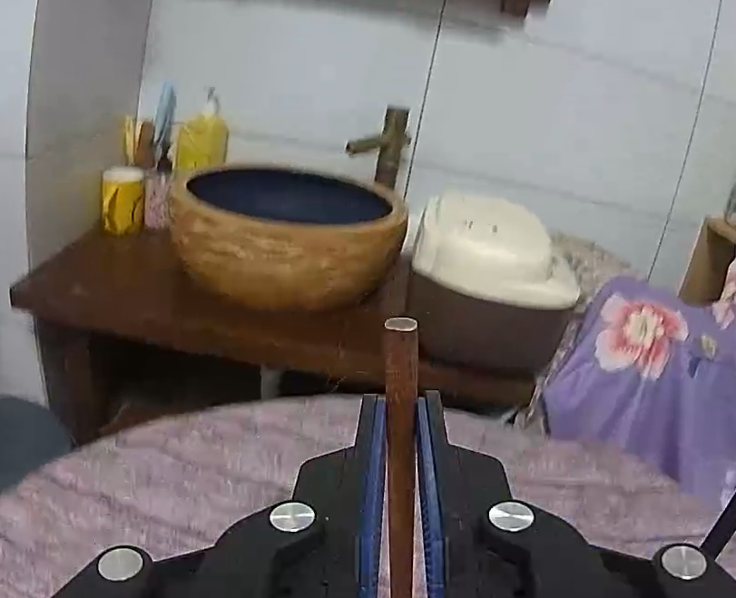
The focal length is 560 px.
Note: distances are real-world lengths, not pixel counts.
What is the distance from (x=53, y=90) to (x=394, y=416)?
2.837ft

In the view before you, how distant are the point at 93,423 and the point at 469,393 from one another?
609 mm

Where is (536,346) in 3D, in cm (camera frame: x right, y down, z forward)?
(22.4, 6.4, 71.8)

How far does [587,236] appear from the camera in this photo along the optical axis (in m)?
1.144

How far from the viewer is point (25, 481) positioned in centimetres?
41.8

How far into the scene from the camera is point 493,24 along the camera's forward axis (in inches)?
38.25

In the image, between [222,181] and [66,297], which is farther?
[222,181]

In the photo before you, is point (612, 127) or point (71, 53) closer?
point (71, 53)

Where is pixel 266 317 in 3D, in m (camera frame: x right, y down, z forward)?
(-0.145, 0.026, 0.784)

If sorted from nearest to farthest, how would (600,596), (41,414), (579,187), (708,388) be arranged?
(600,596)
(708,388)
(41,414)
(579,187)

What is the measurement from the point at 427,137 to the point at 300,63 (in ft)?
0.964

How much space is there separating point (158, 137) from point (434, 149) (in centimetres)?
56.1

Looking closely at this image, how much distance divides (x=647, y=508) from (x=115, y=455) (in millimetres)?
539

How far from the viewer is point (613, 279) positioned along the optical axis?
2.758 feet

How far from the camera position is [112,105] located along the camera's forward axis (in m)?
0.942

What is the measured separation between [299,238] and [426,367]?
239 mm

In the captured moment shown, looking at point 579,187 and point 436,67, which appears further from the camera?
point 579,187

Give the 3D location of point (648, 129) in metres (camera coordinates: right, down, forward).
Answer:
(0.594, -0.357, 1.037)

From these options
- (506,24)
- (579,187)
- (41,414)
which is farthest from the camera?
(579,187)

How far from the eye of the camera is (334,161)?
110.0 cm

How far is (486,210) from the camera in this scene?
0.797 m

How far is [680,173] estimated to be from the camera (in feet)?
3.514

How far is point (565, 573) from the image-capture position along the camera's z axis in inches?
2.62
